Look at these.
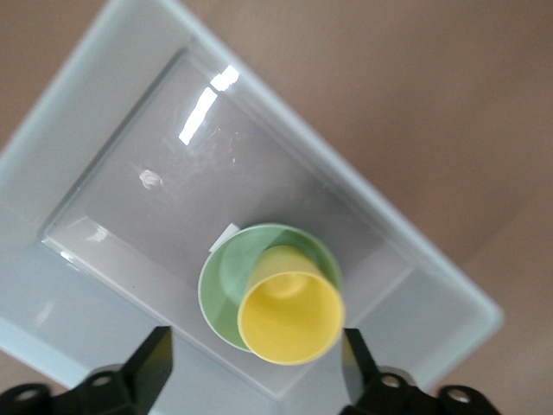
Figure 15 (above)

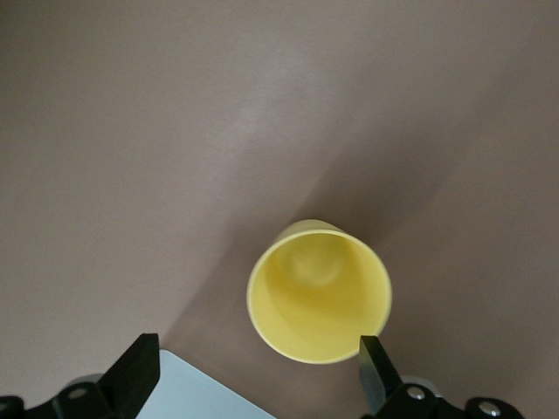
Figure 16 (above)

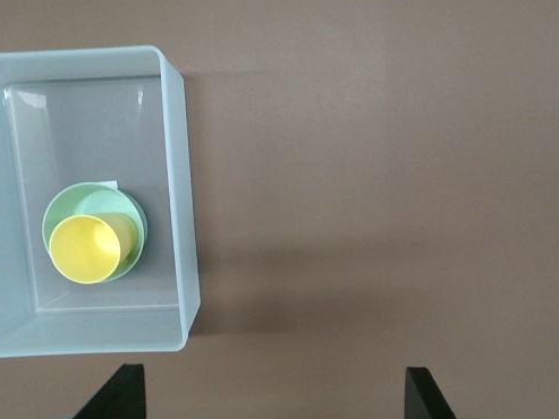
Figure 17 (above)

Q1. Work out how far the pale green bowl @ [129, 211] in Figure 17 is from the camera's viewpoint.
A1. Maybe 57.0 cm.

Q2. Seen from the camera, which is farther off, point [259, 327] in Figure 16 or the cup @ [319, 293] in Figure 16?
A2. My answer is the cup @ [319, 293] in Figure 16.

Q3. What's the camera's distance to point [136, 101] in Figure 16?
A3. Maybe 24.5 cm.

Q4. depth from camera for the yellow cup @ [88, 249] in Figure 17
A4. It's about 51.4 cm away.

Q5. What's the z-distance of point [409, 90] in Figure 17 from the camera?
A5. Around 52.7 cm.

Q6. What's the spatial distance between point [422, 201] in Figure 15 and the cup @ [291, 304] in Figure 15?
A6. Close to 15.8 cm.

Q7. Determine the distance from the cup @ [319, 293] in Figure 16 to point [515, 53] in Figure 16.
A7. It comes to 22.1 cm.

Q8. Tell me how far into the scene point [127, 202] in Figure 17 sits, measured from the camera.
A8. Somewhere near 56.9 cm.

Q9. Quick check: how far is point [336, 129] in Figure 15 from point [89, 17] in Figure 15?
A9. Around 21.8 cm, point to point.

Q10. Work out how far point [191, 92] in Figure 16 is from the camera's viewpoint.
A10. Roughly 24.3 cm.

